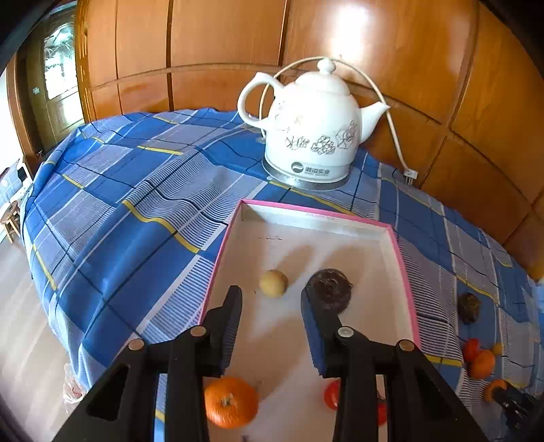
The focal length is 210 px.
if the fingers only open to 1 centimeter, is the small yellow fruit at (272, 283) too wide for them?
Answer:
Yes.
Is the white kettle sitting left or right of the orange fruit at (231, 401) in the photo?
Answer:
Right.
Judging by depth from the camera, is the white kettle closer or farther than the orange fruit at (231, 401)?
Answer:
Farther.
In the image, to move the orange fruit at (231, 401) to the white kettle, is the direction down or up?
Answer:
Up.
